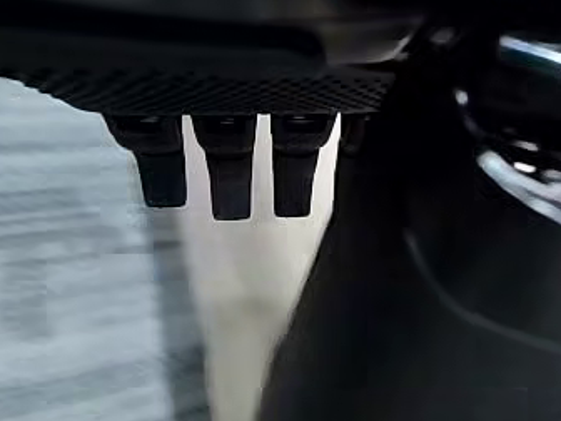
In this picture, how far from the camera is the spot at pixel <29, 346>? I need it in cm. 63.9cm
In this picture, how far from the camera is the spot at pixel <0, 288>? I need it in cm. 64.8cm
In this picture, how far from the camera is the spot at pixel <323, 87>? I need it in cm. 7.5cm
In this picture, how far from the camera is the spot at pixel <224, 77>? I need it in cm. 7.0cm
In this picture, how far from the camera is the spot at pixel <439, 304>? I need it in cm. 6.4cm
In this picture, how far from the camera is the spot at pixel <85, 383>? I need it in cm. 64.5cm
